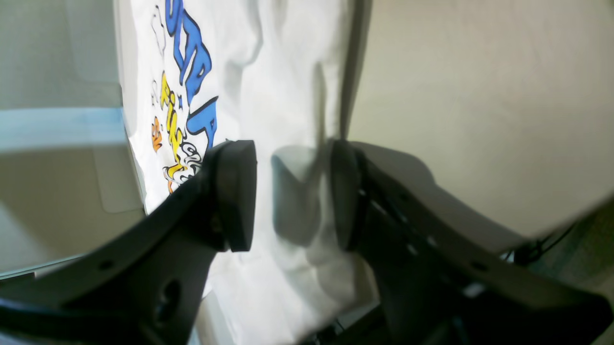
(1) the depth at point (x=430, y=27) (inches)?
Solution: 3.2in
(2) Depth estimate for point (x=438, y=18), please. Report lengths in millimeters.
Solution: 78mm
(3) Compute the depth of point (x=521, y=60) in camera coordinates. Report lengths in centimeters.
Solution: 6.7cm
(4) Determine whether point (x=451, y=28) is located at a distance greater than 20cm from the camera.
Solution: no
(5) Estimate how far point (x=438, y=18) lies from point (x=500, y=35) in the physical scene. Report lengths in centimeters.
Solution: 1.8cm
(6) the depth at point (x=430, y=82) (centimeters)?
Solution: 8.4cm
